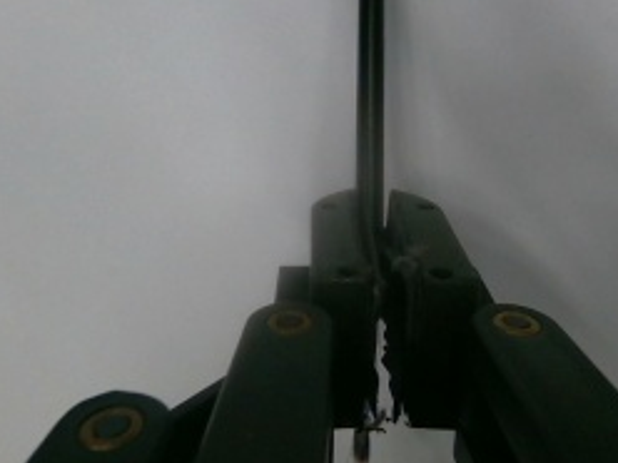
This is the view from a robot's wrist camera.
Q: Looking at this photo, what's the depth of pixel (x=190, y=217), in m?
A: 0.131 metres, roughly.
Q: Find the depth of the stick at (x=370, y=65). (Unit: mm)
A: Roughly 125 millimetres from the viewpoint.
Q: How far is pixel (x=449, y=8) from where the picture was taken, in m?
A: 0.125 metres or so.
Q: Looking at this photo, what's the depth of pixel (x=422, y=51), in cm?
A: The camera is 12.5 centimetres from pixel (x=422, y=51).
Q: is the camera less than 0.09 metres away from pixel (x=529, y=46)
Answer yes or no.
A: No
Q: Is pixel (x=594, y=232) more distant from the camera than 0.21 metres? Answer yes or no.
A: No
